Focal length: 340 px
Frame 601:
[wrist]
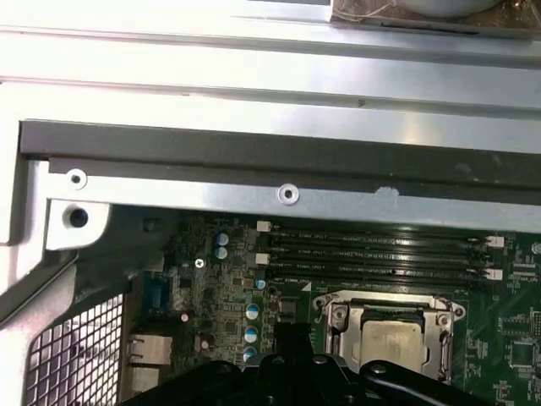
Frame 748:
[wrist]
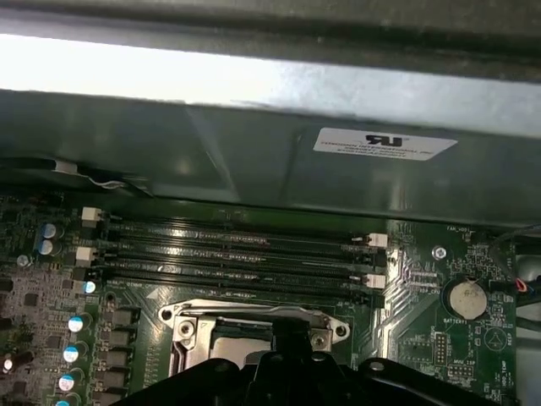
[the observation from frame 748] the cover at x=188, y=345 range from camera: 17.5cm.
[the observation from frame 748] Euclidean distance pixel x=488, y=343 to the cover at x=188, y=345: 16.1cm.
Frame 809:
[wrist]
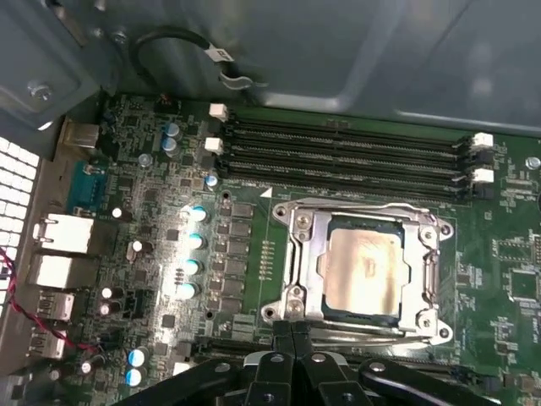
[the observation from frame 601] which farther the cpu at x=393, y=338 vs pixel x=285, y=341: The cpu at x=393, y=338.
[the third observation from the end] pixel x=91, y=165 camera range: 7.9cm.
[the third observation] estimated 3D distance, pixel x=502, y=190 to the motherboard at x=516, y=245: 3.2cm.
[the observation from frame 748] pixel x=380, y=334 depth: 18.0cm.
